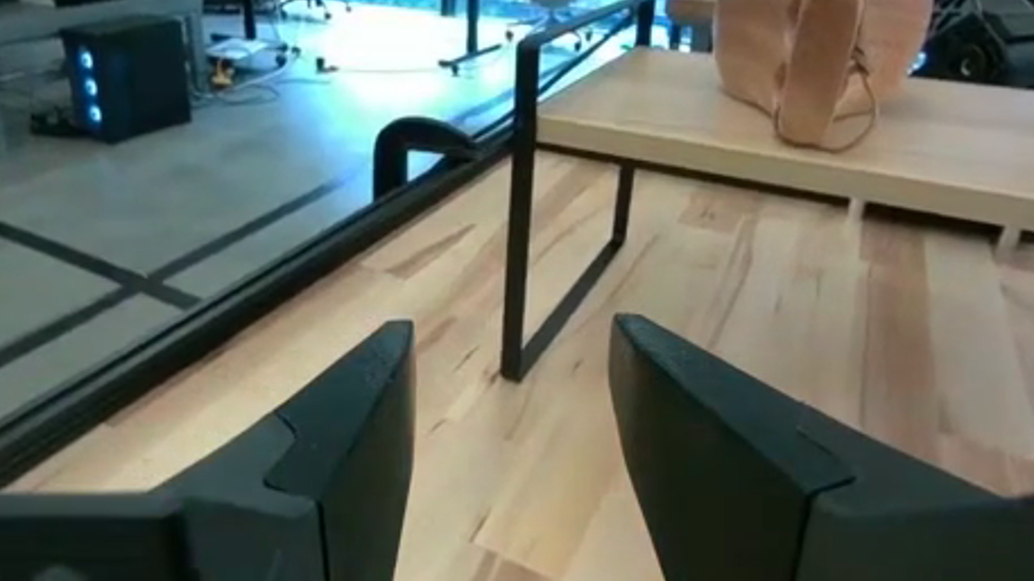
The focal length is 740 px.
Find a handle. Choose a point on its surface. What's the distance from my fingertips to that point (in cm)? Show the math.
Where the fingertips would meet: at (509, 350), depth ≈ 11.0 cm
Handle: at (829, 19), depth ≈ 26.9 cm
Ahead = object depth - fingertip depth = 26.9 - 11.0 = 15.9 cm
Right of the fingertips ≈ 13.3 cm
Down from the fingertips ≈ -9.4 cm
Total distance = √(ahead² + right² + down²) = √(15.9² + 13.3² + (-9.4)²) = 22.8 cm
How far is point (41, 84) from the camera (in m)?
3.32
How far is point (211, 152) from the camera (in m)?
3.02
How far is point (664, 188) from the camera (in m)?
0.66
